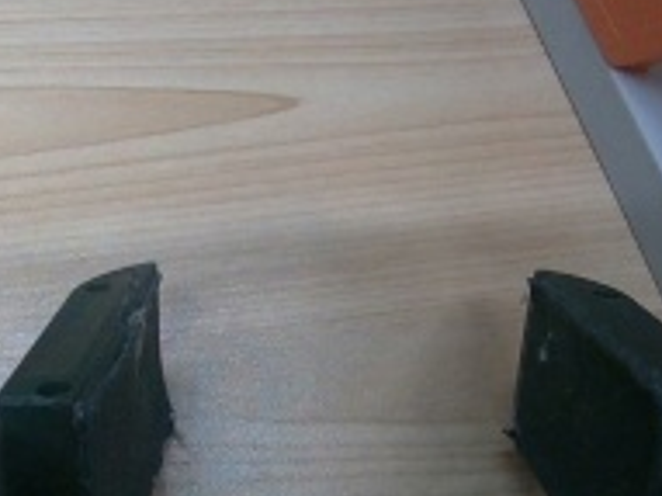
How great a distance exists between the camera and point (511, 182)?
138mm

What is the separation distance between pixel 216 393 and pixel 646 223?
0.257 ft

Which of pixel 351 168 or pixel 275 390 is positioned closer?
pixel 275 390

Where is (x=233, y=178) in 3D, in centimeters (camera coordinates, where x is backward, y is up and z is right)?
(-13.0, 1.2, -1.7)

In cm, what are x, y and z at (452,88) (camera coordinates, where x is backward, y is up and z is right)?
(-14.9, 3.0, 2.3)

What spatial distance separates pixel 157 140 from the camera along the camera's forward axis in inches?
5.23

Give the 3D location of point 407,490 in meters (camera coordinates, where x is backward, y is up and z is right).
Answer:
(-0.104, -0.034, 0.011)

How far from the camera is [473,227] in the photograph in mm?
131

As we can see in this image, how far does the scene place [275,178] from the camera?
132 mm

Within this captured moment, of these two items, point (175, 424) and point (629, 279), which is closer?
point (175, 424)

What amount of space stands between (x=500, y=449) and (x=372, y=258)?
36mm

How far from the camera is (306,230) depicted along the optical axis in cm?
12.6

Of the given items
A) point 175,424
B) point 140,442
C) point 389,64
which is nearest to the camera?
point 140,442

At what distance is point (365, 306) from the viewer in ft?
0.393

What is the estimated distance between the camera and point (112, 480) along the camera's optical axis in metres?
0.071

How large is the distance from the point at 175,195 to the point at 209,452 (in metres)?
0.045

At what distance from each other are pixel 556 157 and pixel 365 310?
50 mm

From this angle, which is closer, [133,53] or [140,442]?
[140,442]

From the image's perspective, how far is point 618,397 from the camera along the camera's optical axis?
2.99 inches

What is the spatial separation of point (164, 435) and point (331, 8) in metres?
0.096

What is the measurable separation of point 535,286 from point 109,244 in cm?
6.6

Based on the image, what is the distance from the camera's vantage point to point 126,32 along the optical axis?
0.147 m

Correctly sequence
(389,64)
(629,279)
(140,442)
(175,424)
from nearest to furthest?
(140,442) → (175,424) → (629,279) → (389,64)
